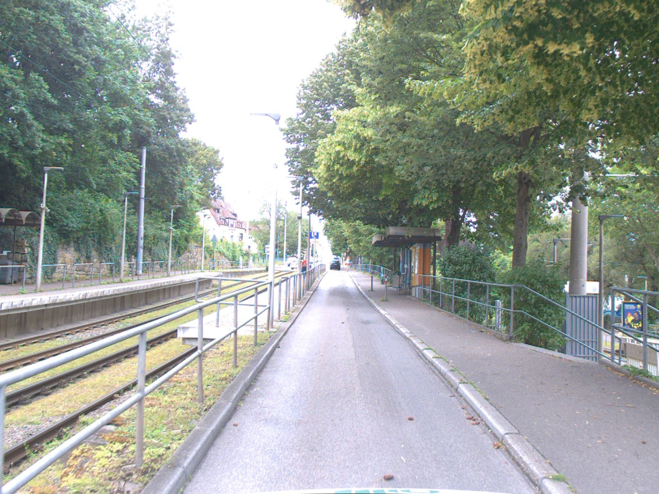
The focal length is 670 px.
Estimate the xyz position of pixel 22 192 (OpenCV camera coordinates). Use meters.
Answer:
(-14.80, -2.53, 32.67)

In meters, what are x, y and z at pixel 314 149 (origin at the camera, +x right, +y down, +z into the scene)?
(-0.66, -3.98, 28.55)

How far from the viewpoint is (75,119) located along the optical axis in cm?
2858

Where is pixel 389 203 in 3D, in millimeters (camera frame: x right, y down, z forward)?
(2581, -1784, 28220)

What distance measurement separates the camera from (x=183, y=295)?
42051 mm

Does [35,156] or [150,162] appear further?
[150,162]

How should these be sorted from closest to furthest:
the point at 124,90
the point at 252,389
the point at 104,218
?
the point at 252,389
the point at 124,90
the point at 104,218

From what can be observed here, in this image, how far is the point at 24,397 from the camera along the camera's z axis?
11.0m

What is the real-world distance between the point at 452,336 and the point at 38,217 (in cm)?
1963

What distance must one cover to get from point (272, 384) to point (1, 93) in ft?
67.5

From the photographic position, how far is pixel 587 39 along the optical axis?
4991mm

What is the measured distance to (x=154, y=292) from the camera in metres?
35.6

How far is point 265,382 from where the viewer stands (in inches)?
318

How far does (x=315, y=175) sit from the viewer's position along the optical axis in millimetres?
24733

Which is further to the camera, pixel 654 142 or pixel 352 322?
pixel 352 322

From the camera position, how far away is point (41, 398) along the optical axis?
1146 cm

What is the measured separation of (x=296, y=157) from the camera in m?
30.3

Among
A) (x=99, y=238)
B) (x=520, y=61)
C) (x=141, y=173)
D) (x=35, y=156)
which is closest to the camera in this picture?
(x=520, y=61)

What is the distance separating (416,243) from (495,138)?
17.1m

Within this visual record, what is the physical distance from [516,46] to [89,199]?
31424mm

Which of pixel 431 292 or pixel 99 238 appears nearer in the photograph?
pixel 431 292

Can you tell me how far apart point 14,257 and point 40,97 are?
6810mm

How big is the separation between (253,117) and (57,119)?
16.6 m
